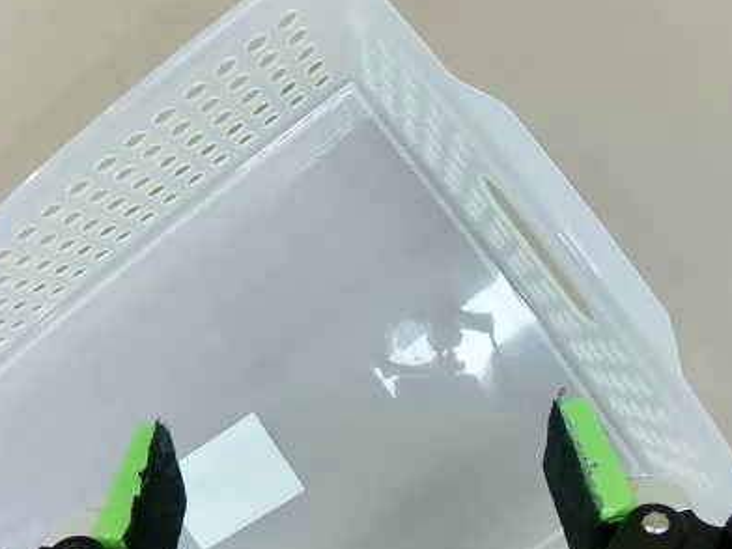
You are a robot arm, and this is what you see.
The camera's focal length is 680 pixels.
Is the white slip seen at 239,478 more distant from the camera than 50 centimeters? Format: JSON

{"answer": false}

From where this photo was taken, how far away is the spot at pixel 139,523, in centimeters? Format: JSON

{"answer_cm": 10.9}

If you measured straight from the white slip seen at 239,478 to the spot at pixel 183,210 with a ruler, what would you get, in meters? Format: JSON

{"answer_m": 0.106}

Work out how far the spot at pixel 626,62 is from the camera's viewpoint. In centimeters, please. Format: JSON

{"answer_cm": 24.2}

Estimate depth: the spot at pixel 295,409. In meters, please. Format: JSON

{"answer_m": 0.247}

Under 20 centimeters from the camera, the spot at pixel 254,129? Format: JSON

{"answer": false}

